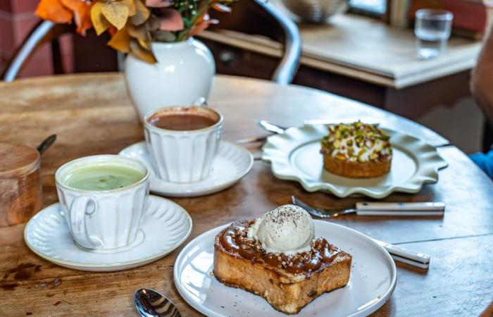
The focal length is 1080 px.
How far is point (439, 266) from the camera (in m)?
0.982
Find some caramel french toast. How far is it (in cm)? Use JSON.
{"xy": [278, 268], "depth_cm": 91.2}
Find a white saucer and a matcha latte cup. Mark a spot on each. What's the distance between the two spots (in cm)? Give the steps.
White saucer: at (70, 256), depth ≈ 98.4 cm
Matcha latte cup: at (103, 201), depth ≈ 96.6 cm
Gap across the image ≈ 6.0 cm
Depth gap = 98.4 − 96.6 = 1.8 cm
Distance = √(gap across the image² + depth gap²) = √(6.0² + 1.8²) = 6.3 cm
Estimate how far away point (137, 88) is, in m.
1.282
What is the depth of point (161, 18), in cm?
121.6
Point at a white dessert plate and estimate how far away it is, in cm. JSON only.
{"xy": [315, 178], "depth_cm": 116.2}
